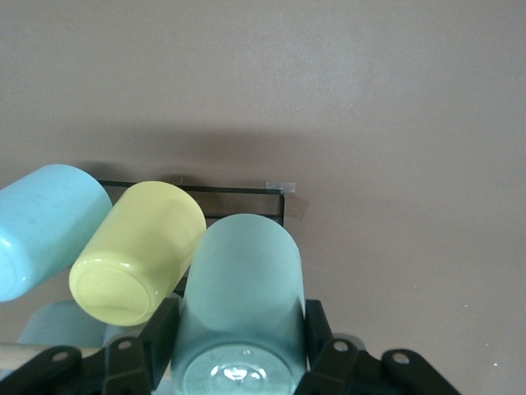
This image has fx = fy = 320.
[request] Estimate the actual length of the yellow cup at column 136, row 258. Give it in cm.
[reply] 10
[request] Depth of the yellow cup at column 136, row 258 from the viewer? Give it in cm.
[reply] 18
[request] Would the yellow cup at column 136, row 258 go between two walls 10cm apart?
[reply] yes
